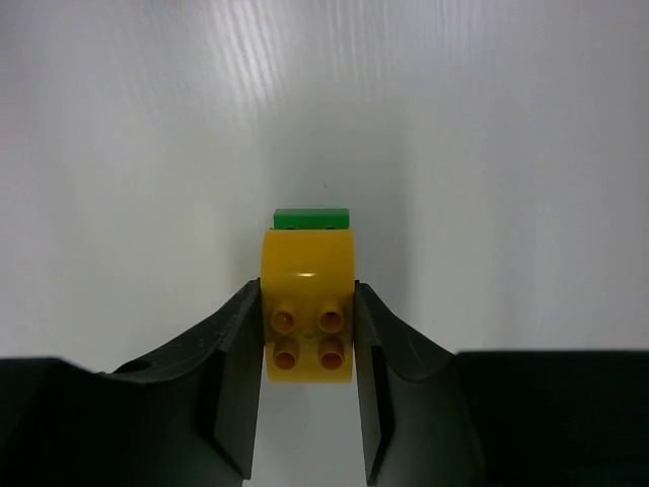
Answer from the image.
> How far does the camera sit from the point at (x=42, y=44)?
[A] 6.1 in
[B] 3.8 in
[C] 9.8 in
[A]
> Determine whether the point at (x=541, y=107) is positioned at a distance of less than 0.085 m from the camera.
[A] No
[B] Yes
[A]
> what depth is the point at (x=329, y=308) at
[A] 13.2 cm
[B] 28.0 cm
[A]
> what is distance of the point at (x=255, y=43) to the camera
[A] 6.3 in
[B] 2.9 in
[A]
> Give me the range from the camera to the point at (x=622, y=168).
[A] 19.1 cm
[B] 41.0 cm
[A]
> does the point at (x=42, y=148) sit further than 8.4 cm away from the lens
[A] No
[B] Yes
[B]
